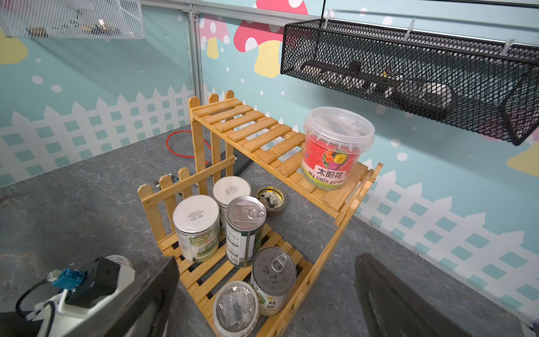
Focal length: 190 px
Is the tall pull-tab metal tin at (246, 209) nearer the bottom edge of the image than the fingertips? no
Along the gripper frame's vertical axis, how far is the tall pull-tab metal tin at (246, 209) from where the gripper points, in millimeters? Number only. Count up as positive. -149
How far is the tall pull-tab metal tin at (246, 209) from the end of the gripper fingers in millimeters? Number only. 272
